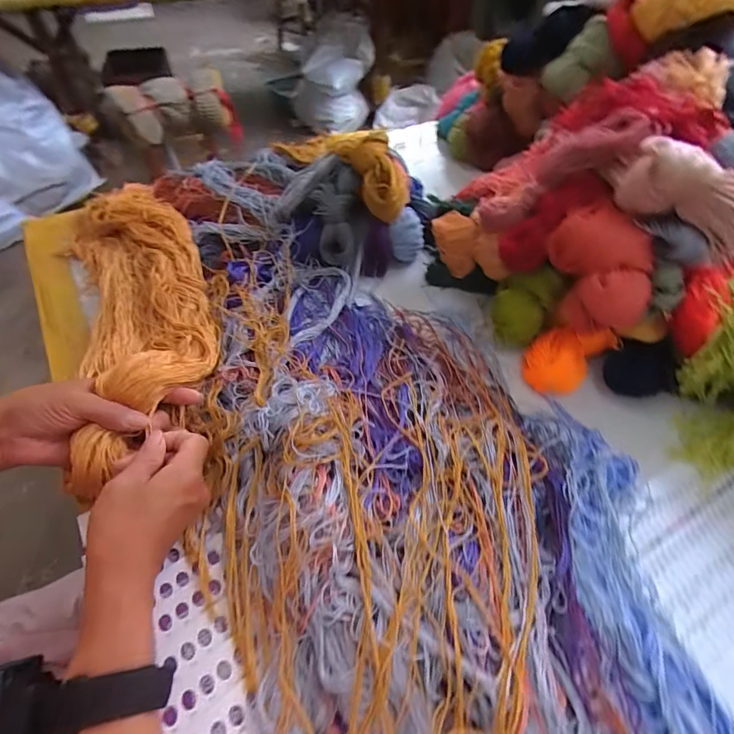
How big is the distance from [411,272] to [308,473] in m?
0.35

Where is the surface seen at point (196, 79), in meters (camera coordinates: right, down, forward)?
(-0.660, -1.126, 1.641)

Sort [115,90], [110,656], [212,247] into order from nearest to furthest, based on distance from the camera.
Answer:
[110,656] → [212,247] → [115,90]

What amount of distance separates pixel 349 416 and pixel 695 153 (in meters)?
0.39

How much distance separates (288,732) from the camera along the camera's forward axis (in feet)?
0.93

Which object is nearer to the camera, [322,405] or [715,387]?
[322,405]

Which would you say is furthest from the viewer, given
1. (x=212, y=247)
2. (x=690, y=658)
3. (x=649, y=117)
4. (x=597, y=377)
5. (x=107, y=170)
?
(x=107, y=170)

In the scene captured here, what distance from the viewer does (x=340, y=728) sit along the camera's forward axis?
28.5 cm

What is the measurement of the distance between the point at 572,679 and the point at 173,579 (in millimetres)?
320

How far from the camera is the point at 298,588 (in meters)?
0.32

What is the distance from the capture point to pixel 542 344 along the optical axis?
47.3 centimetres

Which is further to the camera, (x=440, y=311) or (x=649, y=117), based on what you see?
(x=440, y=311)

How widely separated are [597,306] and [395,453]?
254mm

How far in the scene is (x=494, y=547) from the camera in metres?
0.34

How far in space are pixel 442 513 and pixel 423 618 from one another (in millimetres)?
80

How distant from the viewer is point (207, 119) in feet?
5.21

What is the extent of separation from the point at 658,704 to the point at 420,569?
18.8 cm

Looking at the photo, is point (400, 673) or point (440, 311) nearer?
point (400, 673)

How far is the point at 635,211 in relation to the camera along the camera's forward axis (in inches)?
15.70

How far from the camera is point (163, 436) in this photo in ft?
1.23

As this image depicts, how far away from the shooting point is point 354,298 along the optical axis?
544mm

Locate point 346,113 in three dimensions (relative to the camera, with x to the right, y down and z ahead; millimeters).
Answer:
(-103, -1354, 2203)

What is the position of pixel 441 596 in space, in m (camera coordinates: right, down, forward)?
(0.057, 0.174, 0.312)
